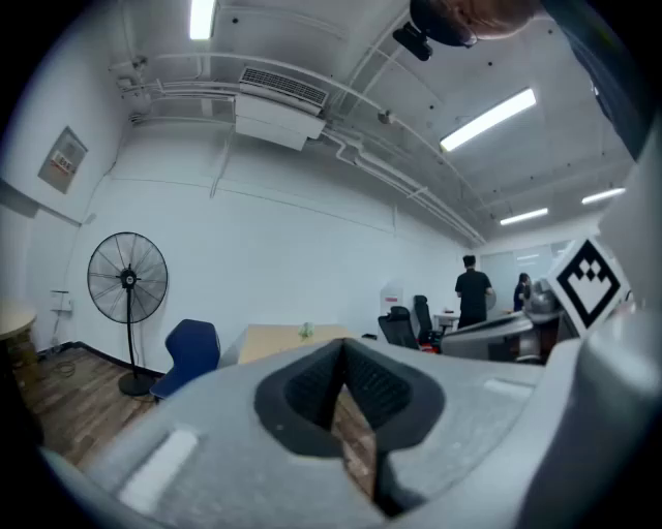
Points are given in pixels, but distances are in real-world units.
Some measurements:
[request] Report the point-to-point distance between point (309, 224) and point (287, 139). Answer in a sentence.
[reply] I get 110 centimetres.
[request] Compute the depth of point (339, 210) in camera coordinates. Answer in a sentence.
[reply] Its depth is about 211 centimetres.
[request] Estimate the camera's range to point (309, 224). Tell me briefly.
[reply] Estimated at 188 centimetres.
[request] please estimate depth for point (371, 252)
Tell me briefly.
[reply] Around 226 centimetres.
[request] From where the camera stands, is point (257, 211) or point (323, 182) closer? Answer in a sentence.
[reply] Point (257, 211) is nearer.
